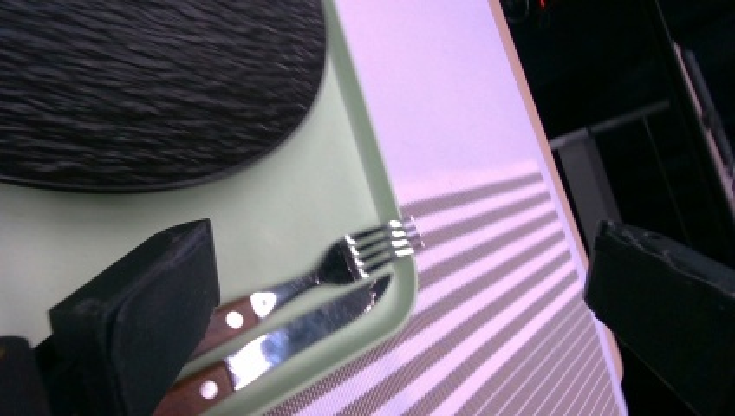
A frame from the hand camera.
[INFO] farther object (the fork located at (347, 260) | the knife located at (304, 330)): The fork.
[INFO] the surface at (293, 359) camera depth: 16.7 centimetres.
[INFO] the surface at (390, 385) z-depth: 20.8 centimetres.
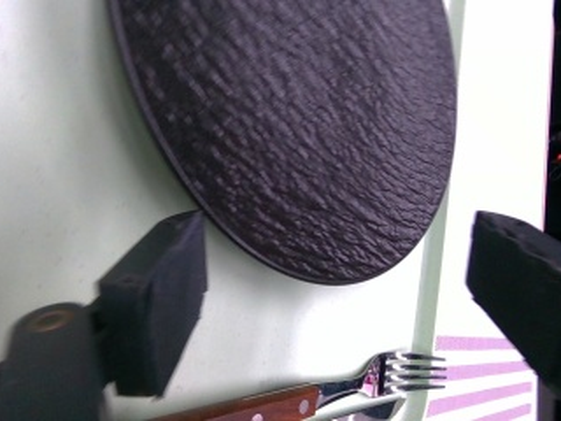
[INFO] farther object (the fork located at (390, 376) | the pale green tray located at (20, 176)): The fork.
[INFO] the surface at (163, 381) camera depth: 7.2 centimetres.
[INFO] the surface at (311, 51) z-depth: 16.7 centimetres.
